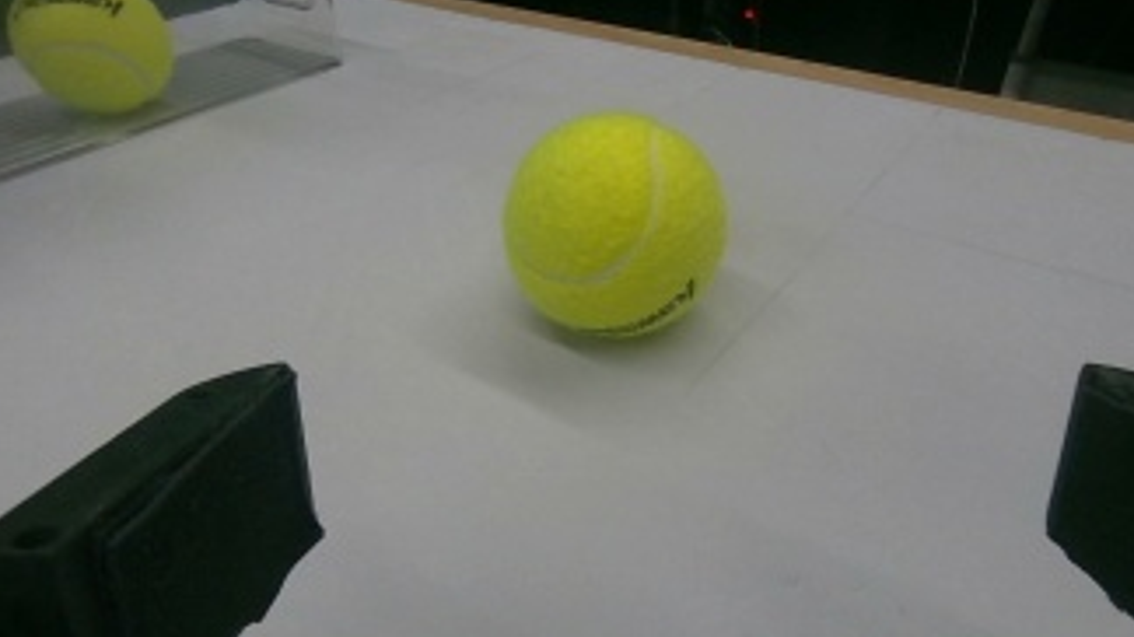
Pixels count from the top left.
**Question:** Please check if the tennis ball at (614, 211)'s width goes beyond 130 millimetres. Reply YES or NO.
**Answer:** NO

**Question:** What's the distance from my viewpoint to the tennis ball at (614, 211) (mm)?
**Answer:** 196 millimetres

